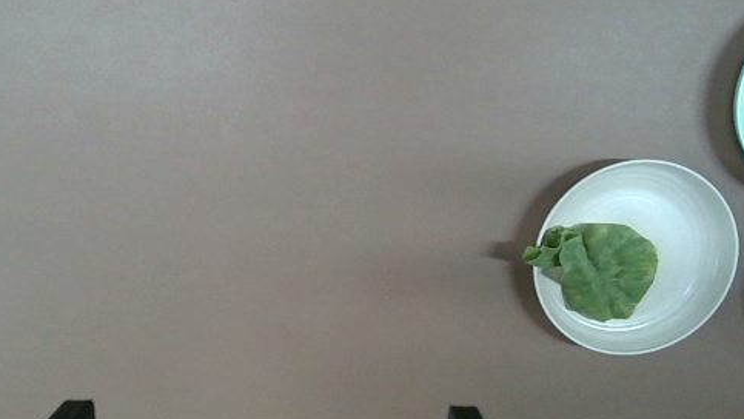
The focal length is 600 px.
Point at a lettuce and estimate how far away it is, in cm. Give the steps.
Location: (604, 265)
Endpoints: (564, 295), (633, 231)
Size in pixels = sqrt((633 - 564)^2 + (295 - 231)^2) = 94 px
True size ≈ 9.0 cm
Distance from the camera = focal length * true size / size in pixels = 600 * 9.0 / 94 = 57.4 cm
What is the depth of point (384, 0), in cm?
55.6
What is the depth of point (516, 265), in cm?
60.5
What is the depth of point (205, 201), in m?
0.598
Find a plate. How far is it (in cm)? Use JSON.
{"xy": [655, 196], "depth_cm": 58.1}
